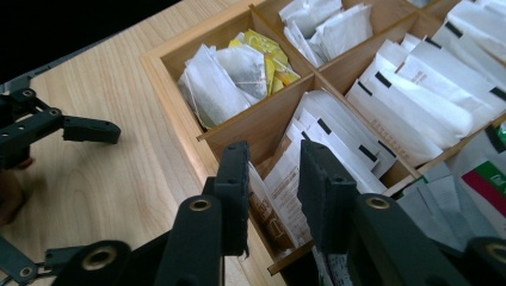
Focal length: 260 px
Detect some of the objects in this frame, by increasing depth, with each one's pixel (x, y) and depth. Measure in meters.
- green and red packet: [487, 180], 0.097 m
- wooden compartment box: [264, 125], 0.149 m
- white paper packet: [281, 182], 0.154 m
- white tea bag: [205, 86], 0.154 m
- yellow tea packet: [264, 44], 0.156 m
- white tea bag: [245, 64], 0.157 m
- white tea bag: [292, 32], 0.158 m
- white tea bag: [350, 28], 0.164 m

